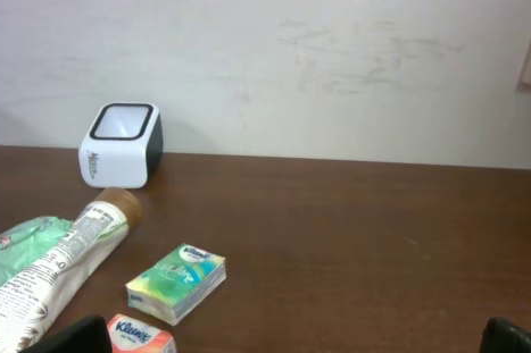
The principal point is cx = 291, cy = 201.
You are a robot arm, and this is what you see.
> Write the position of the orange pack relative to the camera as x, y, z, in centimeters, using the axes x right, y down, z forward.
(-10.8, 10.5, 25.8)
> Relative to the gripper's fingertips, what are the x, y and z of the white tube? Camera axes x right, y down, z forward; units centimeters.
(-20.0, 3.2, 19.1)
